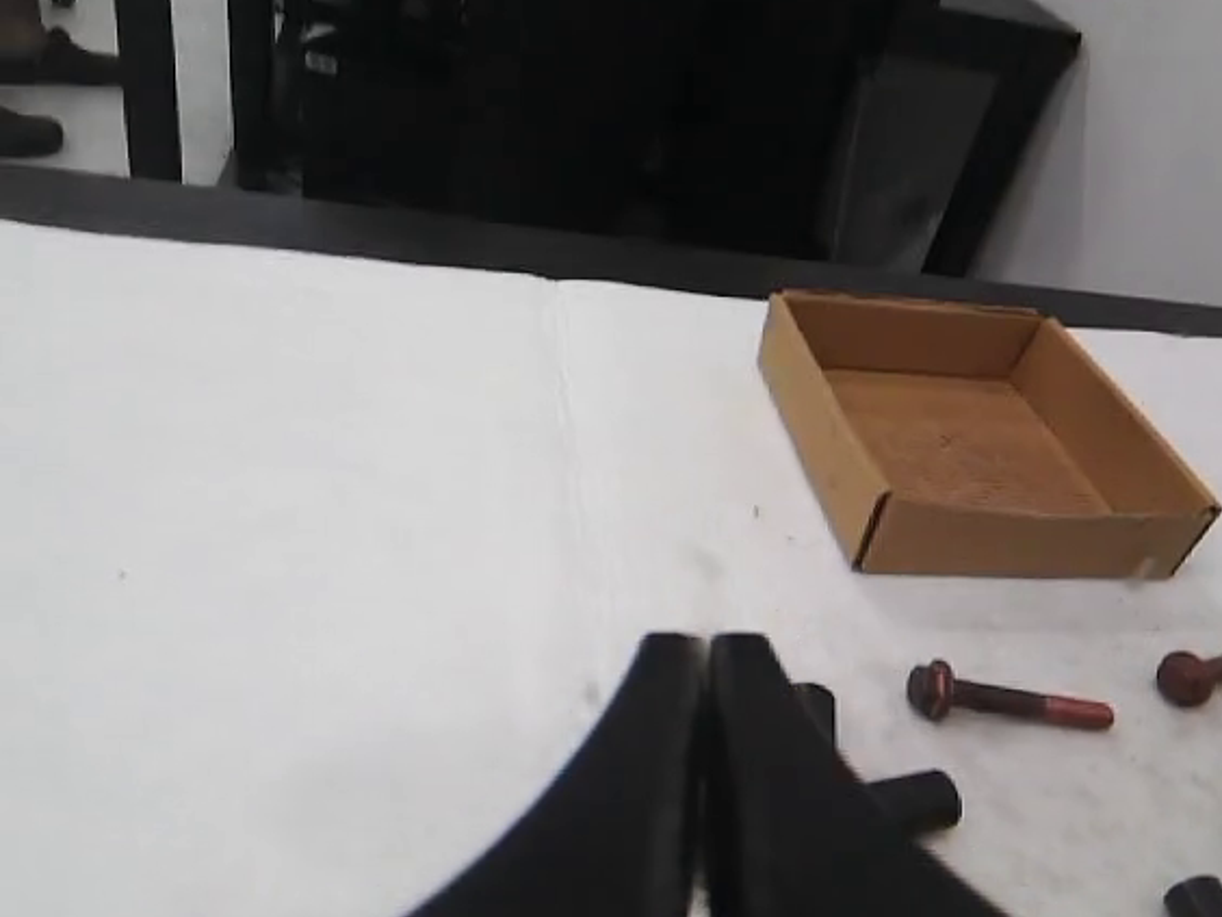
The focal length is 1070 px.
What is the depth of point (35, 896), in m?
0.253
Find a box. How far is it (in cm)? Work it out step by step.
Position in the image: (1021, 538)
Edges: (788, 428), (1181, 459)
Span in pixels = √((1181 - 788)² + (459 - 428)²) = 394 px
True span ≈ 16.9 cm
Distance from the camera = focal length · true span / span in pixels = 1070 · 16.9 / 394 = 45.9 cm
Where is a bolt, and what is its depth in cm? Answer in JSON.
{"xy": [1008, 699], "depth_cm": 36.5}
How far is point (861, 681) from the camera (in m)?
0.371
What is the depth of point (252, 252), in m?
0.509
